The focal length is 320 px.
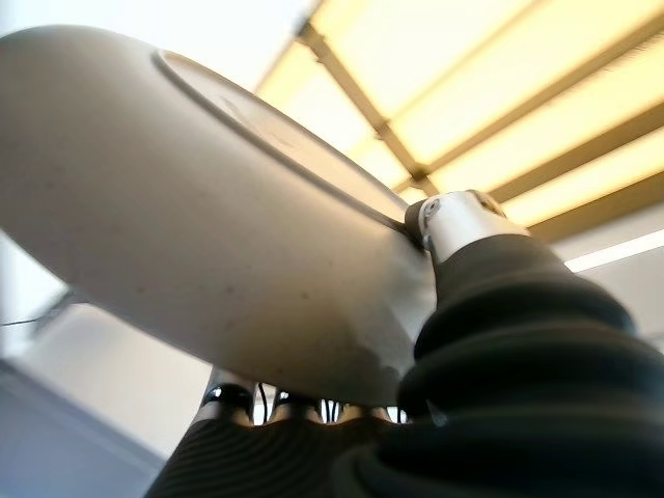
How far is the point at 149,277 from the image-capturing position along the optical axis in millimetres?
70

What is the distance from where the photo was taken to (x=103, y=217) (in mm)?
68

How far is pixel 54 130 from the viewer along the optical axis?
0.07m

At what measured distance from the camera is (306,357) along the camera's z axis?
7.8 cm

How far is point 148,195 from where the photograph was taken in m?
0.07

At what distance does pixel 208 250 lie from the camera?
7.2cm

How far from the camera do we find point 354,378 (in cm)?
8.0

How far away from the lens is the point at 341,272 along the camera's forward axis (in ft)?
0.27

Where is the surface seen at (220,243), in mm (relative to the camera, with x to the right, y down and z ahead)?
(-25, -2, 73)

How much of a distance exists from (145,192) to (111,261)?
0.02 metres

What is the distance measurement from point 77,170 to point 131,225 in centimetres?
1.7

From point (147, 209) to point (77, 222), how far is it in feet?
0.05

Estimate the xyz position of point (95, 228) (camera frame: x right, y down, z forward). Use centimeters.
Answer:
(-5.0, -0.5, 6.8)

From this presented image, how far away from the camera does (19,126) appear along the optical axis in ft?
0.23

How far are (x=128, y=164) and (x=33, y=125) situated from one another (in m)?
0.02

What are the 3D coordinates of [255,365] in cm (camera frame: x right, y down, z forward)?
(-1.7, 2.7, 7.5)

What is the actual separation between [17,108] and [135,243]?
0.04 metres

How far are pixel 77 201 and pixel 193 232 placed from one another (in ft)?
0.08
